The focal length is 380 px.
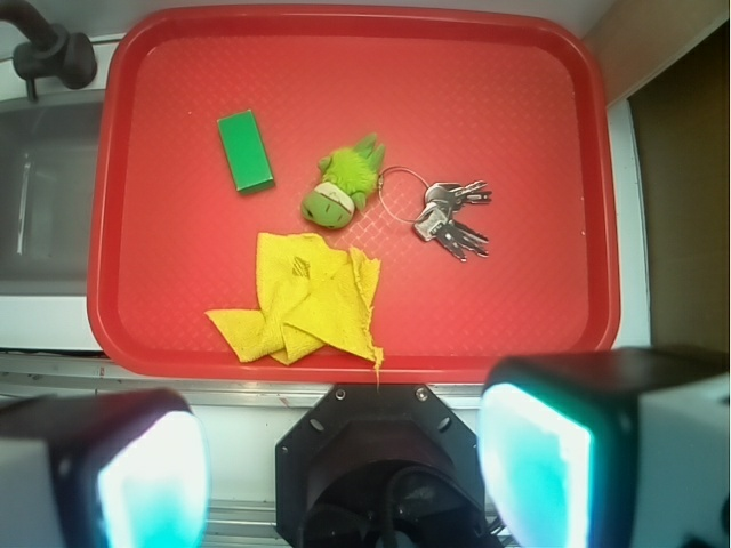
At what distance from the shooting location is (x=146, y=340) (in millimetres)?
288

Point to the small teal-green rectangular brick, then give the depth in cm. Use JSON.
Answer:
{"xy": [246, 152], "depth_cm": 29.0}

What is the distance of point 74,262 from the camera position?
297mm

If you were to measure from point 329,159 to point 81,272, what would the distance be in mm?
221

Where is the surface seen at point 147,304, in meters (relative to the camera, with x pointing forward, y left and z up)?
(0.290, 0.156, -0.019)

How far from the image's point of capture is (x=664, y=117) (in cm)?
28.6

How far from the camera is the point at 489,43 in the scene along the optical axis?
0.313 m

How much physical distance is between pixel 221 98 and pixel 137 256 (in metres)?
0.145

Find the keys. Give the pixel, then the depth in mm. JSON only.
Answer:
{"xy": [432, 222], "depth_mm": 289}

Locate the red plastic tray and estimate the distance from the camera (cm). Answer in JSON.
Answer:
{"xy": [595, 207], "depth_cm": 29.6}

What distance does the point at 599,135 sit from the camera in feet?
0.972

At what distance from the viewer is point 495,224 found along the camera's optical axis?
0.299 m

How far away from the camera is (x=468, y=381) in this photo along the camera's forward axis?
0.915 feet

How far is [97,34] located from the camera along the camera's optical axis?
1.028 ft

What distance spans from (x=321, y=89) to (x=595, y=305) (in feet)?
0.927

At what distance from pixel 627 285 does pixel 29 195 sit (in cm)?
51.6

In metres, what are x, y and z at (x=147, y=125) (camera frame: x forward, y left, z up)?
(0.302, 0.165, 0.128)

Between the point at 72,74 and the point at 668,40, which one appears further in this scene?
the point at 72,74
